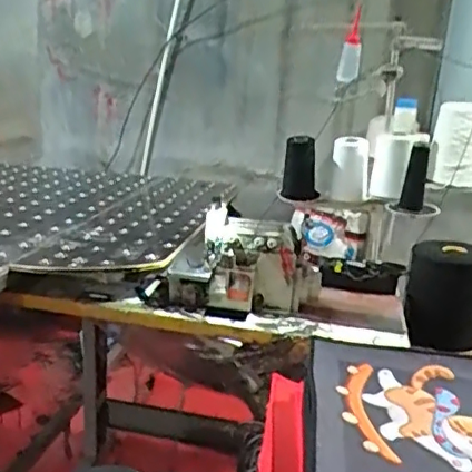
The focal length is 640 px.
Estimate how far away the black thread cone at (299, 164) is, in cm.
178.1
